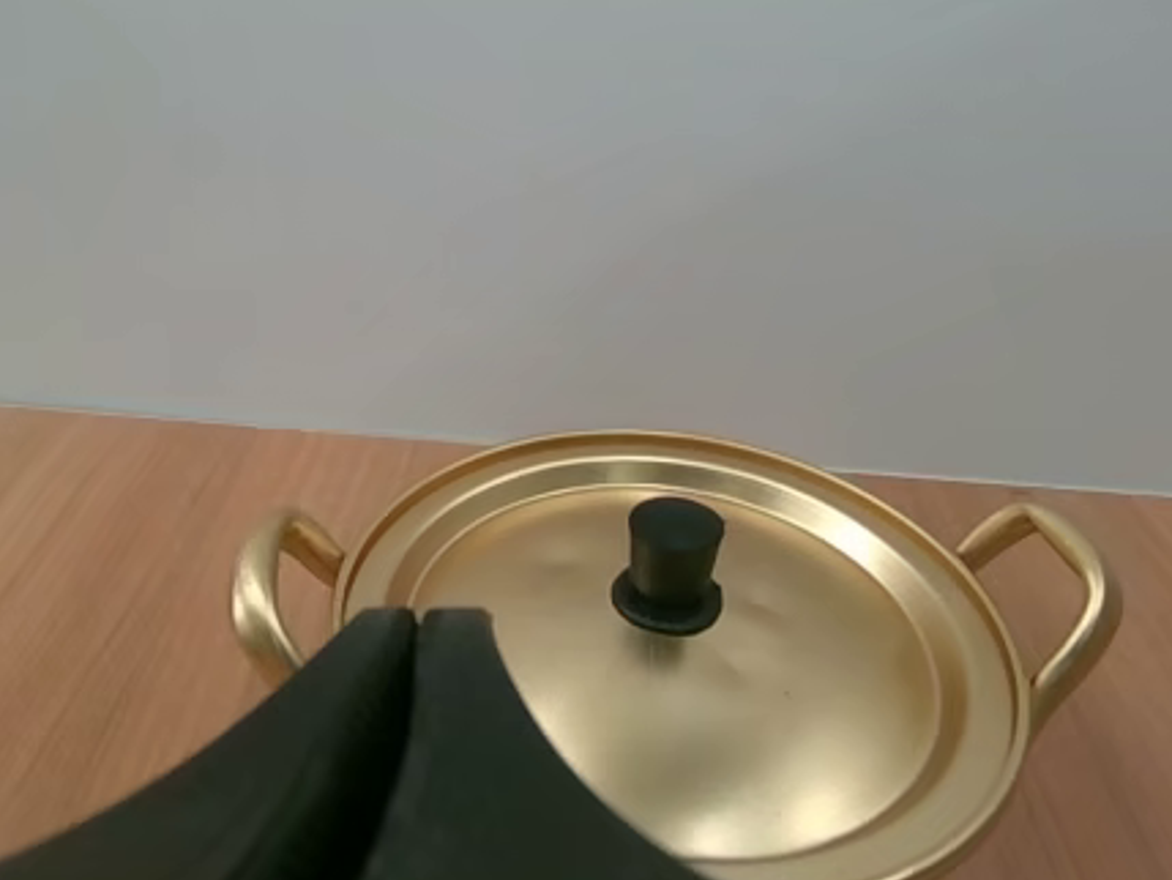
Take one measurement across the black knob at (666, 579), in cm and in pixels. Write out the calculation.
Physical size ≈ 3.1 cm
Edges: (665, 632), (670, 498)
Size in the image = √((670 − 665)² + (632 − 498)²) = 134 px
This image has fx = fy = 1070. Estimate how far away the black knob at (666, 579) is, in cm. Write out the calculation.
Distance = focal length × physical size ÷ size in the image = 1070 × 3.1 ÷ 134 = 24.8 cm
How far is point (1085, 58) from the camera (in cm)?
36.9
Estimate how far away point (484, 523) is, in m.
0.29
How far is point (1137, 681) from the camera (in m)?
0.35
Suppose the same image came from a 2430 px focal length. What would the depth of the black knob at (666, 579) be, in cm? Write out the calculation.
Distance = focal length × physical size ÷ size in the image = 2430 × 3.1 ÷ 134 = 56.2 cm
